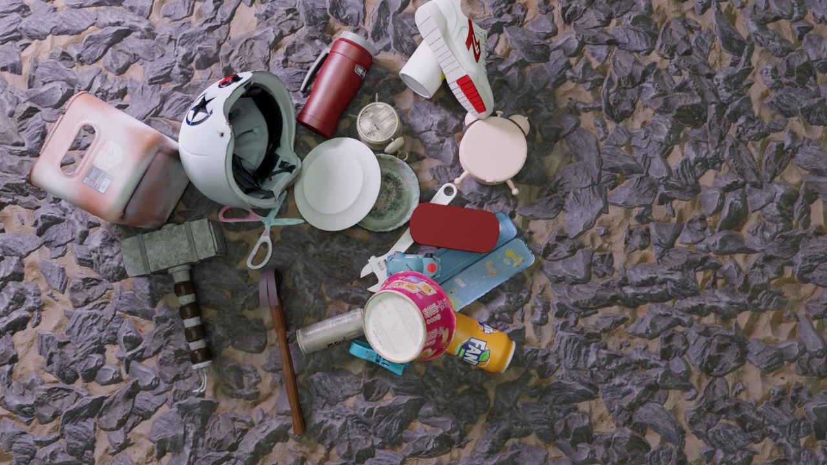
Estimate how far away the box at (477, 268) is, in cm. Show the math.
Edge pixels: (435, 280), (516, 229)
True span across the line of sight ≈ 19.3 cm
Span in the image = √((516 - 435)² + (280 - 229)²) = 96 px
Focal length ≈ 590 px
Depth = focal length · true span / span in the image = 590 · 19.3 / 96 = 118.6 cm
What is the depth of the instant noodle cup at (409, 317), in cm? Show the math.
Edge pixels: (362, 319), (455, 319)
True span across the line of sight ≈ 17.3 cm
Span in the image = 455 - 362 = 93 px
Depth = focal length · true span / span in the image = 590 · 17.3 / 93 = 109.8 cm
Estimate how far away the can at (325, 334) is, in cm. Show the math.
Edge pixels: (297, 344), (363, 321)
True span across the line of sight ≈ 13.5 cm
Span in the image = √((363 - 297)² + (344 - 321)²) = 70 px
Depth = focal length · true span / span in the image = 590 · 13.5 / 70 = 113.8 cm
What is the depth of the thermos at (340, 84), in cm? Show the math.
Edge pixels: (359, 35), (306, 127)
True span across the line of sight ≈ 21.1 cm
Span in the image = √((359 - 306)² + (127 - 35)²) = 106 px
Depth = focal length · true span / span in the image = 590 · 21.1 / 106 = 117.4 cm
